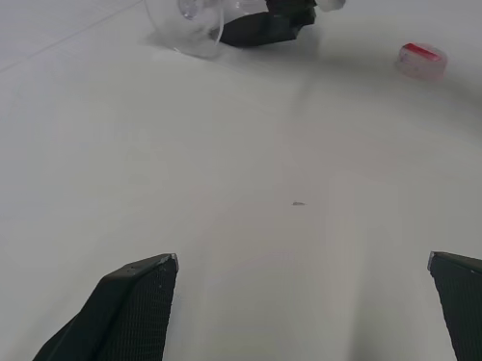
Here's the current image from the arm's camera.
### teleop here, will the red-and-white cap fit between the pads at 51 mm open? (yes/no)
yes

